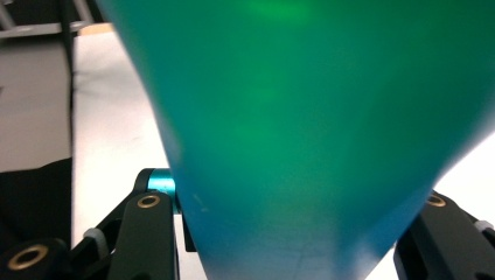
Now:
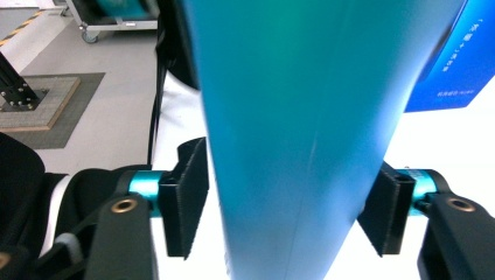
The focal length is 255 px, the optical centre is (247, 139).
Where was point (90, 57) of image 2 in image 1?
out of view
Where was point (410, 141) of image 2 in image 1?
hidden
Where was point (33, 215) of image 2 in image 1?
out of view
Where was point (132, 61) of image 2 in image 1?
[36, 71]
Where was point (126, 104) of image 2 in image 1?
[37, 118]
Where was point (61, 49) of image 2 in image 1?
out of view
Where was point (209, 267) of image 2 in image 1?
hidden
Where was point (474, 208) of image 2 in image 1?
on the gripper
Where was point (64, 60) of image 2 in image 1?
out of view
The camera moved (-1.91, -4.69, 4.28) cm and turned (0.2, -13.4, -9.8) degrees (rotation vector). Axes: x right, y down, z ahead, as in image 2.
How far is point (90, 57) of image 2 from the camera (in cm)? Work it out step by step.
Match in image 1: out of view, so can't triangulate
Estimated depth ≈ 154.9 cm
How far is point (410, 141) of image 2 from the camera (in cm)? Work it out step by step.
Match in image 1: hidden, so can't triangulate
Estimated depth ≈ 28.2 cm
